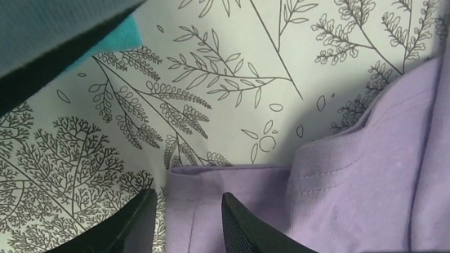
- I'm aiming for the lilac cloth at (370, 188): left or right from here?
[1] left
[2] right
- 2
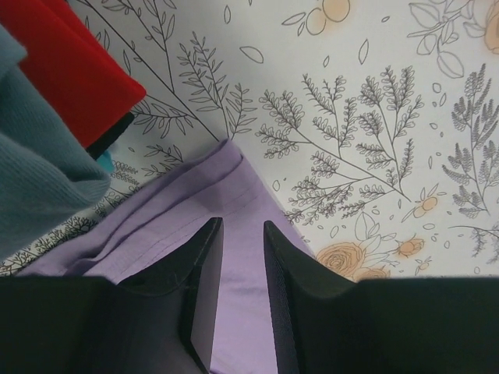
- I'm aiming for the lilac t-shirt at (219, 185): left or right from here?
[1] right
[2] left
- 2
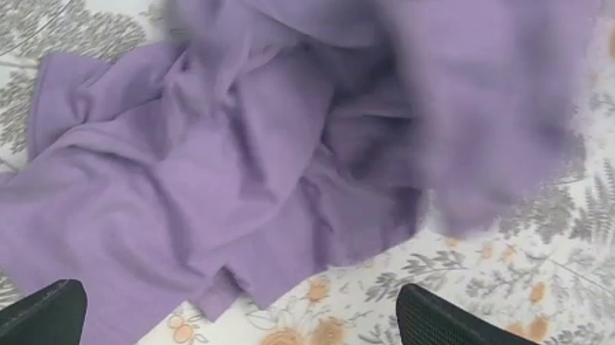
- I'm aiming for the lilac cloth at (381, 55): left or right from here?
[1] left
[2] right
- 2
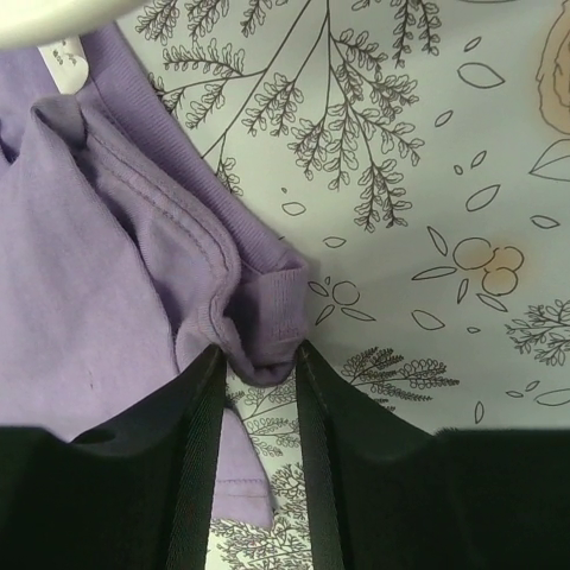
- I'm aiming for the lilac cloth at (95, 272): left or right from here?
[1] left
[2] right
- 1
